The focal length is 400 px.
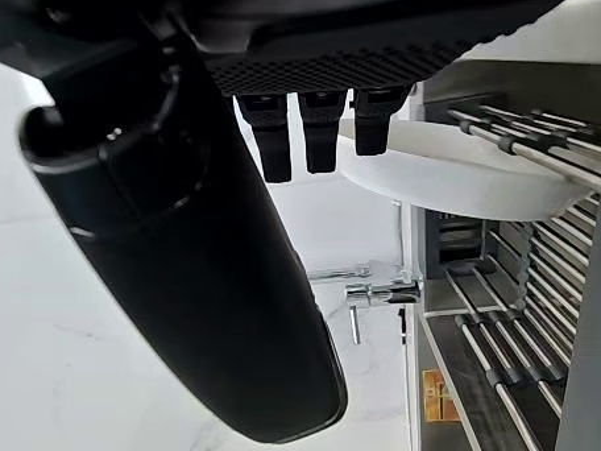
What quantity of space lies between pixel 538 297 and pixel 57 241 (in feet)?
2.275

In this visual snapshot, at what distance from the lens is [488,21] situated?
56mm

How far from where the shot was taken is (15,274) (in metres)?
0.661

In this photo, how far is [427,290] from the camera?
53.9 cm

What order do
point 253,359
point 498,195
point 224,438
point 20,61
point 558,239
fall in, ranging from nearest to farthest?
point 20,61 < point 253,359 < point 498,195 < point 558,239 < point 224,438

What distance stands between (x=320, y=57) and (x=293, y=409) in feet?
0.212

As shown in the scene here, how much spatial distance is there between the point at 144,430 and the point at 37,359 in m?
0.243

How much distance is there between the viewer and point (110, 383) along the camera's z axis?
2.387 feet

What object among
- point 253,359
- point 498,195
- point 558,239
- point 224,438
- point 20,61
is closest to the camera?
point 20,61

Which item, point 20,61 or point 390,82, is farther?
point 390,82

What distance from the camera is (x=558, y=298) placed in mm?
406

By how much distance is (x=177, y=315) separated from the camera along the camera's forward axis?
0.060 metres

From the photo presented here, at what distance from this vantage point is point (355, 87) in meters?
0.087

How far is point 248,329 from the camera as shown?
0.064 meters

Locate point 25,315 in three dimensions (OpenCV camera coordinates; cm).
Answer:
(-48.9, 16.0, 68.5)

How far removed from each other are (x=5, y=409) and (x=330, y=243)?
0.713 m

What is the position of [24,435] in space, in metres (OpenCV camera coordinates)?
(-0.556, 0.423, 0.770)

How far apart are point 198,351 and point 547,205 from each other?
0.198 m

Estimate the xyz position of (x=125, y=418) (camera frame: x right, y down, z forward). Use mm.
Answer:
(-340, 375, 754)

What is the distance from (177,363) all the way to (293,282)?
0.024m

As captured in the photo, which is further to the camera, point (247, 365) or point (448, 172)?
point (448, 172)

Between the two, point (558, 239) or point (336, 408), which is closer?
point (336, 408)

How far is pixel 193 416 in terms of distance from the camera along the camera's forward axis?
753 mm
